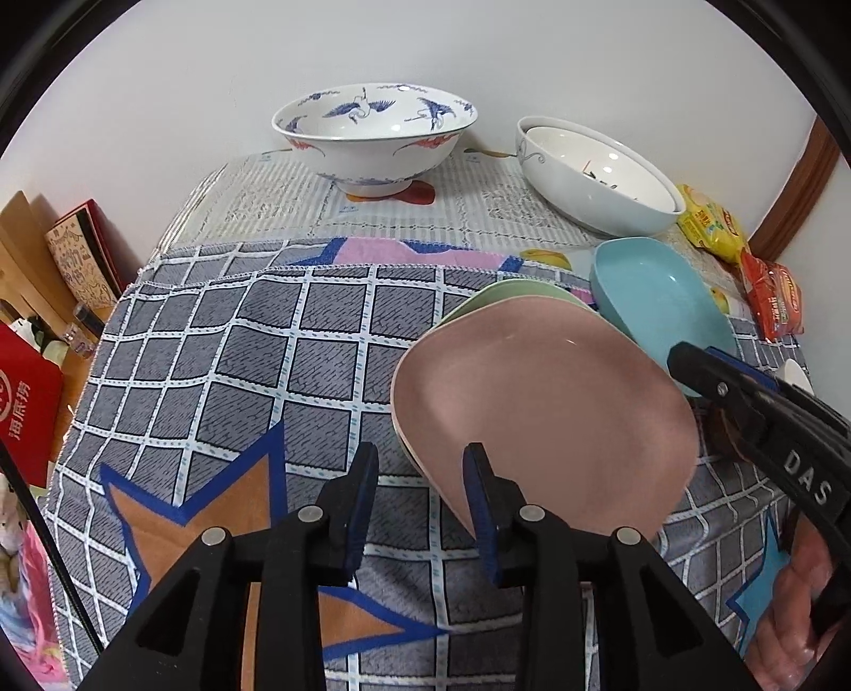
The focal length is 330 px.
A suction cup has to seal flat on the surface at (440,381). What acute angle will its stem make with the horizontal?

About 64°.

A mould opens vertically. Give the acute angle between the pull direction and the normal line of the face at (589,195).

About 73°.

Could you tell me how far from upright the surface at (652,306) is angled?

About 81°.

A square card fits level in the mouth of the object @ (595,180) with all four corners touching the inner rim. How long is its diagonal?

About 0.191 metres.

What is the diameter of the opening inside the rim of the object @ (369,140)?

About 0.169 metres.

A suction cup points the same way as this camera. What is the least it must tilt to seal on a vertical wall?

About 55°.

